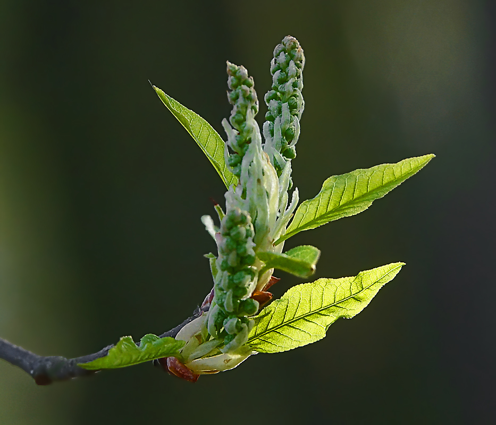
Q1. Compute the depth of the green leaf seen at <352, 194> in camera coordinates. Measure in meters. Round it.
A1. 0.10 m

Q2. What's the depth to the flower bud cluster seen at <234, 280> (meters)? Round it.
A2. 0.09 m

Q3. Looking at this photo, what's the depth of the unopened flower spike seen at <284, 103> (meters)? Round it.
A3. 0.10 m

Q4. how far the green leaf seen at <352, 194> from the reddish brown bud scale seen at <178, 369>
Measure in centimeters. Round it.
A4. 4 cm

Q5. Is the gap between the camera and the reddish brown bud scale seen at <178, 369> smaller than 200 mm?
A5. Yes

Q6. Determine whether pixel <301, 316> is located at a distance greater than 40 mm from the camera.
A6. Yes

